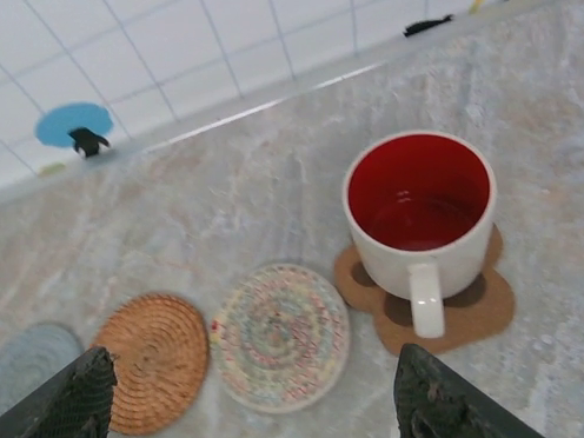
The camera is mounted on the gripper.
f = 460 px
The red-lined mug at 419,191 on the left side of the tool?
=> no
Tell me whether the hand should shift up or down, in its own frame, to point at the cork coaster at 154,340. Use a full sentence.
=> In the end effector's frame, the vertical direction toward the cork coaster at 154,340 is down.
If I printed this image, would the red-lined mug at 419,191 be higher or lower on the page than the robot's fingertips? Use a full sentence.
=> In the image, the red-lined mug at 419,191 appears higher than the robot's fingertips.
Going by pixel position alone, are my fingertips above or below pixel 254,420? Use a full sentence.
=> In the image, the fingertips are above pixel 254,420.
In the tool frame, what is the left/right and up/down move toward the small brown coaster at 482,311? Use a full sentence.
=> The in-plane displacement from the gripper axis to the small brown coaster at 482,311 amounts to 14.8 cm to the right and 11.8 cm down.
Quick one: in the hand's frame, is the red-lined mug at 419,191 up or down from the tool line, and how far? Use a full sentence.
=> The gripper's vertical error to the red-lined mug at 419,191, expressed in its own frame, is 6.3 cm down.
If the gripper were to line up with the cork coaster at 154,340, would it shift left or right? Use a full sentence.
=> The side of the gripper that the cork coaster at 154,340 is on is the left.
